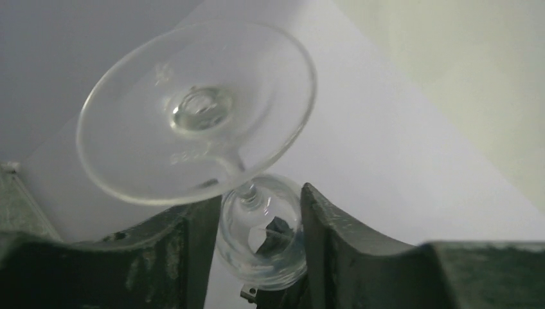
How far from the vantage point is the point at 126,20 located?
0.593 m

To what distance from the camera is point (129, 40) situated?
640 millimetres

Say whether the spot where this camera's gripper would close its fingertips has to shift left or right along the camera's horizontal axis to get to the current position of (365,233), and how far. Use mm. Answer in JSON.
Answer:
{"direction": "right", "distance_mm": 34}

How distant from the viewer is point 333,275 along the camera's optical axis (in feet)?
0.295

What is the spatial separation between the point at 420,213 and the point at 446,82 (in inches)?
13.43

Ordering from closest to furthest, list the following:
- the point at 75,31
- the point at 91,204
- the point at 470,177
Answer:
the point at 75,31 → the point at 470,177 → the point at 91,204

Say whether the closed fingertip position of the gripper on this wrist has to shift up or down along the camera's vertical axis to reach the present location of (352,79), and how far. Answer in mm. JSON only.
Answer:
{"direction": "up", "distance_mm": 200}

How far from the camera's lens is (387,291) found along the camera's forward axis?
54 mm

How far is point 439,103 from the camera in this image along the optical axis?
2.249 feet

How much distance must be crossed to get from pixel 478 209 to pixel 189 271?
2.336 ft

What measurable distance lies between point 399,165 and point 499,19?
47.9cm

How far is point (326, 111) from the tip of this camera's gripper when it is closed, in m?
0.536

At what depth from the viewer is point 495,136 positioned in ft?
2.188

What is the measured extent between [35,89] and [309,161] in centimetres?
60.6

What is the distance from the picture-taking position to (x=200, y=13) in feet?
2.284

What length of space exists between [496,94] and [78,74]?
0.998 metres

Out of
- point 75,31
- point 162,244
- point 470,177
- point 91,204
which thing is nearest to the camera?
point 162,244

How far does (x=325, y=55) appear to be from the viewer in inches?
26.34

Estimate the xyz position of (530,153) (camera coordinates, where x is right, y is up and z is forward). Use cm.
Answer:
(62.4, 0.7, 66.1)

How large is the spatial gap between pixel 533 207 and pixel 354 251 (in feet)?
2.588

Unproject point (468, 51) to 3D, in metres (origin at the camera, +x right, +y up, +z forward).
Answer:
(0.503, 0.267, 0.701)

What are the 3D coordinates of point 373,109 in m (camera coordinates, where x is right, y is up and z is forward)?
(0.239, 0.109, 0.649)

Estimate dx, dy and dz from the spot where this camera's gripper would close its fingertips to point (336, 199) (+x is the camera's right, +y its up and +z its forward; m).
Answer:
(0.153, -0.080, 0.479)

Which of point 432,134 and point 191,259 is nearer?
point 191,259

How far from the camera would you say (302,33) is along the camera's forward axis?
2.221 ft

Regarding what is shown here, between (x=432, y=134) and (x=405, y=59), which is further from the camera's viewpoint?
(x=405, y=59)

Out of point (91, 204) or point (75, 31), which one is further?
point (91, 204)
